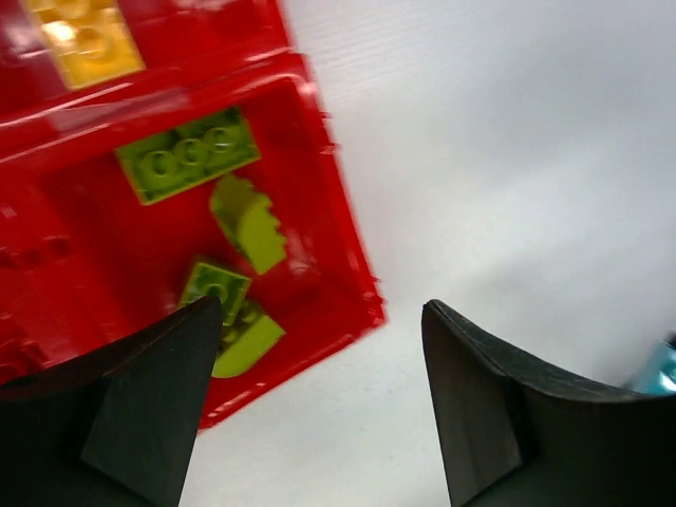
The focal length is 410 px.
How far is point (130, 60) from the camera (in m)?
0.18
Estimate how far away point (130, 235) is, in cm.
22.0
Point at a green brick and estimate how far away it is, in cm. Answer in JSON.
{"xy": [174, 161], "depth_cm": 20.3}
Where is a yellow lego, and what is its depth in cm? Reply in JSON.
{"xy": [90, 41], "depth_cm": 17.6}
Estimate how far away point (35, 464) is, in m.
0.06
